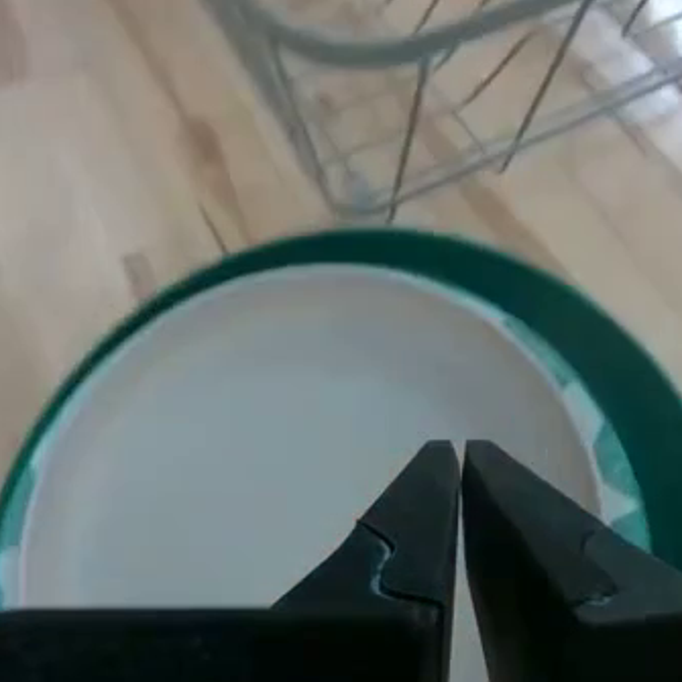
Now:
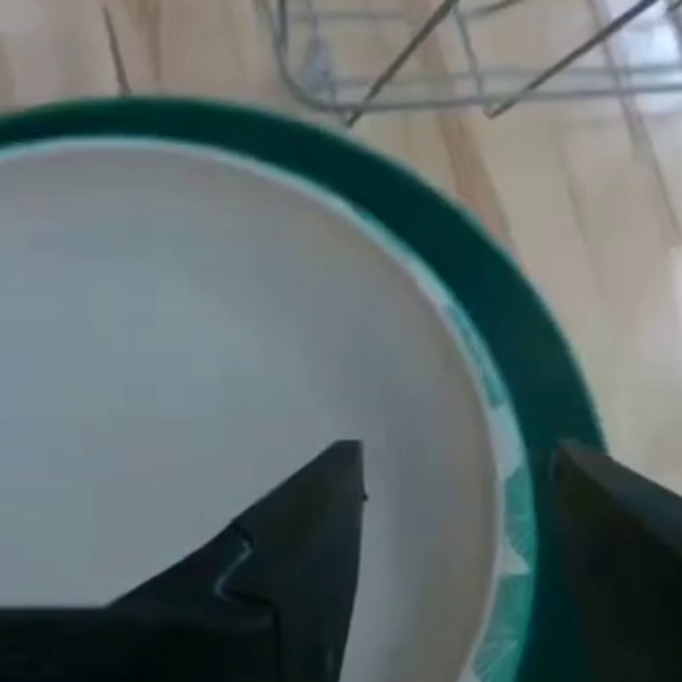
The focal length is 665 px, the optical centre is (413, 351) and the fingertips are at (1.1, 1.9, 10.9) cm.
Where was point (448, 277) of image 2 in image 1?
[499, 301]
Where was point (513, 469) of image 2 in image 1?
[596, 429]
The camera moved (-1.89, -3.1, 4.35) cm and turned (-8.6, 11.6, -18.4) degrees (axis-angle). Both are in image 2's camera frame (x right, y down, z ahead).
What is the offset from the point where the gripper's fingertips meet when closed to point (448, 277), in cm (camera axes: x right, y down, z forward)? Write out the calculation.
Same point in image 1: (499, 301)
Lens distortion: small
With the camera's turn undone = (499, 301) rotated by (8.6, -11.6, 18.4) degrees = (394, 210)
Disparity in y = 210 - 277 = -67 px
Pixels from centre = 210 - 351 = -141 px
Depth = (focal length * move down - pixels from centre * move ahead) / disparity = (665 * (-3.1) - (-141) * 4.35) / (-67) = (-2061.5 - (-613.35)) / (-67) = -1448.15 / (-67) = 21.6 cm
Right of the camera = (x - centre x) * depth / focal length = (448 - 413) * 21.6 / 665 = 1.1 cm
Down from the camera = (y - centre y) * depth / focal length = (277 - 351) * 21.6 / 665 = -2.4 cm
From the fingertips = (right, down, depth) - fingertips = (1.1, -2.4, 21.6) - (1.1, 1.9, 10.9) = (0.0, -4.3, 10.7) cm
Between the fingers? no
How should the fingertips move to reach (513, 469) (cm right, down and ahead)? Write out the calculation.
Same point in image 1: (596, 429)
Lens distortion: small
With the camera's turn undone = (596, 429) rotated by (8.6, -11.6, 18.4) degrees = (441, 360)
Disparity in y = 360 - 469 = -109 px
Pixels from centre = 360 - 351 = 9 px
Depth = (focal length * move down - pixels from centre * move ahead) / disparity = (665 * (-3.1) - 9 * 4.35) / (-109) = (-2061.5 - 39.15) / (-109) = -2100.65 / (-109) = 19.3 cm
Right of the camera = (x - centre x) * depth / focal length = (513 - 413) * 19.3 / 665 = 2.9 cm
Down from the camera = (y - centre y) * depth / focal length = (469 - 351) * 19.3 / 665 = 3.4 cm
From the fingertips = (right, down, depth) - fingertips = (2.9, 3.4, 19.3) - (1.1, 1.9, 10.9) = (1.8, 1.5, 8.4) cm
Between the fingers? no
